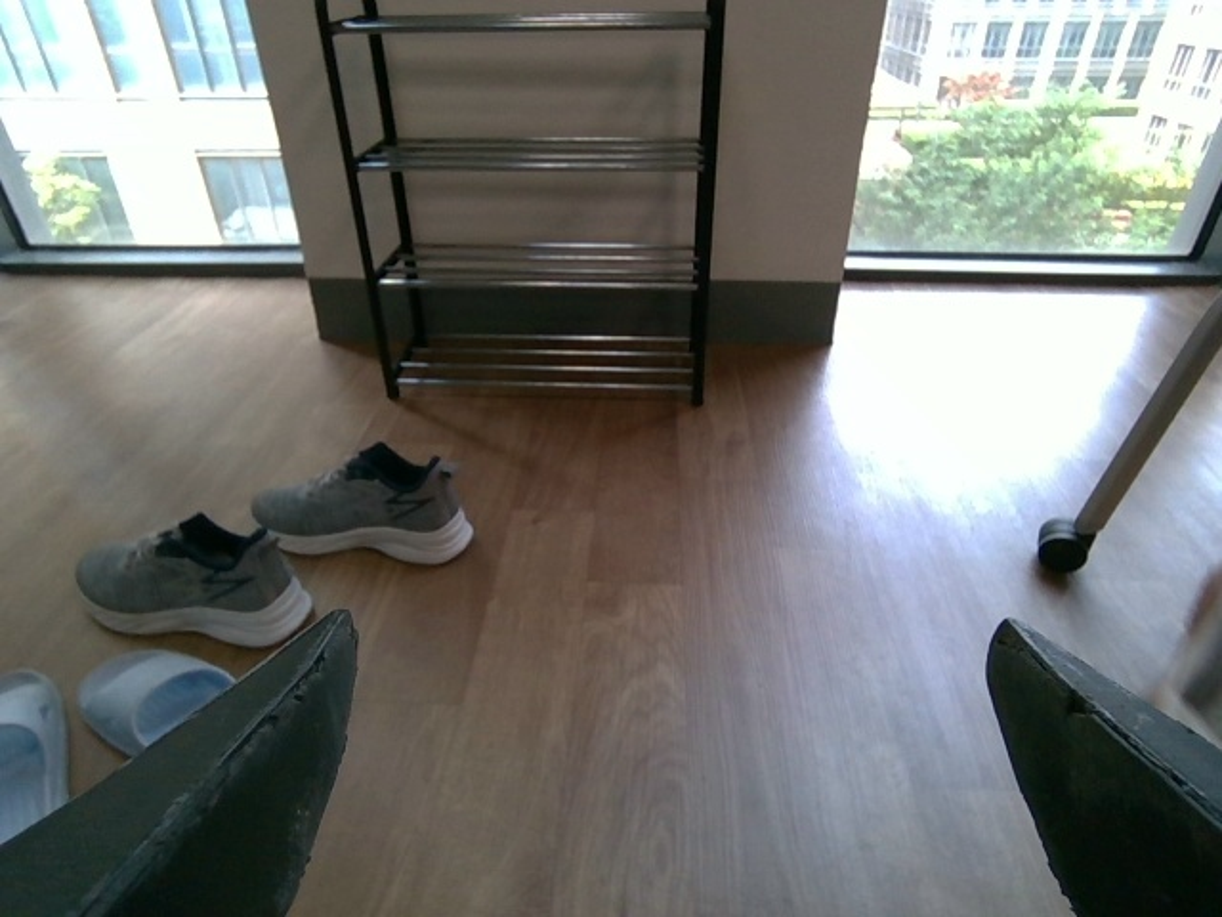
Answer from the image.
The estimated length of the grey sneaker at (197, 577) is 9.3in.
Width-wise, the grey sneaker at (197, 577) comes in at 4.5in.
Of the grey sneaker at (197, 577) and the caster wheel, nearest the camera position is the grey sneaker.
